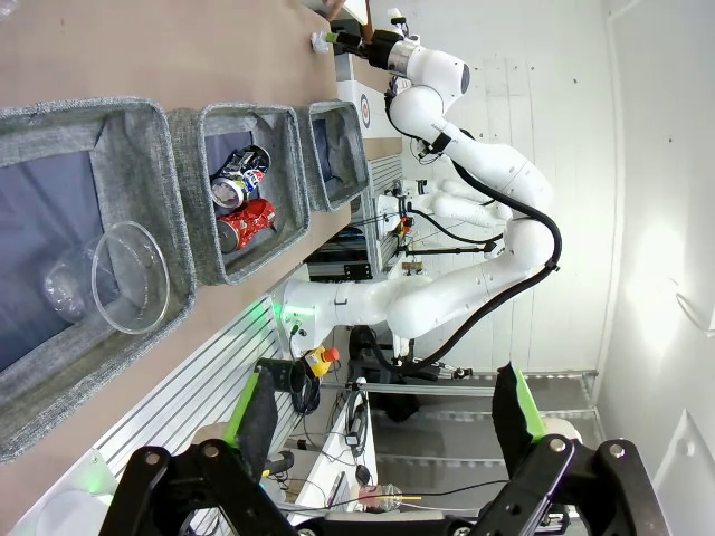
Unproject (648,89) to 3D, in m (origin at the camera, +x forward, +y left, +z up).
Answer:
(2.381, -2.291, 1.469)

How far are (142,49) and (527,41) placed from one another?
381.2 cm

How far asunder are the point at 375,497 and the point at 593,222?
338.8cm

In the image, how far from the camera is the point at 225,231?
1.723ft

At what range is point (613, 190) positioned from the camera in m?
3.282

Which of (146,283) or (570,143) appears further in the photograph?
(570,143)

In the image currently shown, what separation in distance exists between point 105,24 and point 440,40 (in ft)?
12.286

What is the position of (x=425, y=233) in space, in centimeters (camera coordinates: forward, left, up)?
(338.7, -55.4, 34.8)

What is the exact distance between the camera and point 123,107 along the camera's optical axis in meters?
0.304

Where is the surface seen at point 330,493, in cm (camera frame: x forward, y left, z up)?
(103.8, 8.4, -62.1)

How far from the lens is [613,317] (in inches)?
135.47

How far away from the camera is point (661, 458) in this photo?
2.139 metres

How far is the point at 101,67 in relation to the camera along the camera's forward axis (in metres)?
0.333

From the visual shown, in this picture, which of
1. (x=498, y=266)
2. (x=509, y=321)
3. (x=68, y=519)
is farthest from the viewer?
(x=509, y=321)

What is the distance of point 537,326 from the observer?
3.923m

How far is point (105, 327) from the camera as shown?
35.7cm

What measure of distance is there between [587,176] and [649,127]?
907mm

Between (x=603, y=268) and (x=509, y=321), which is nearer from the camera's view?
(x=603, y=268)

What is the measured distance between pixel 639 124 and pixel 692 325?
5.708 feet

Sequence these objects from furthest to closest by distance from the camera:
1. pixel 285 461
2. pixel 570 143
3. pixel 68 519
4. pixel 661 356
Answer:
pixel 570 143
pixel 661 356
pixel 285 461
pixel 68 519

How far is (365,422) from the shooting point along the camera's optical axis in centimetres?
136.2

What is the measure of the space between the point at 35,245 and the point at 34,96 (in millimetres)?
140
